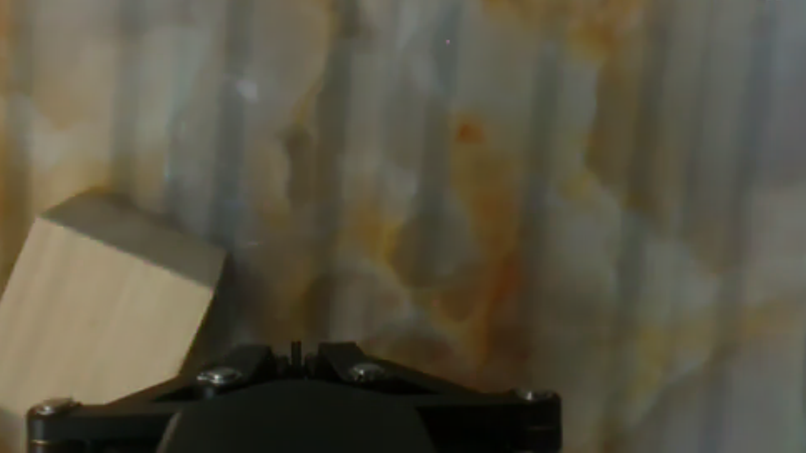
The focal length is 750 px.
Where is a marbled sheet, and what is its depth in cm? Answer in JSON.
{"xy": [500, 170], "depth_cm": 29.1}
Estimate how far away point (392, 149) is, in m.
0.290
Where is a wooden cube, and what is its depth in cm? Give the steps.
Position in the image: (109, 293)
Edge pixels: (8, 280), (184, 357)
Span in the image = √((184 - 8)² + (357 - 280)²) = 192 px
Real span ≈ 5.9 cm
Distance = focal length · real span / span in the image = 750 · 5.9 / 192 = 23.0 cm
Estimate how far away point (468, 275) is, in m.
0.295
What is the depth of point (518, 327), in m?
0.297
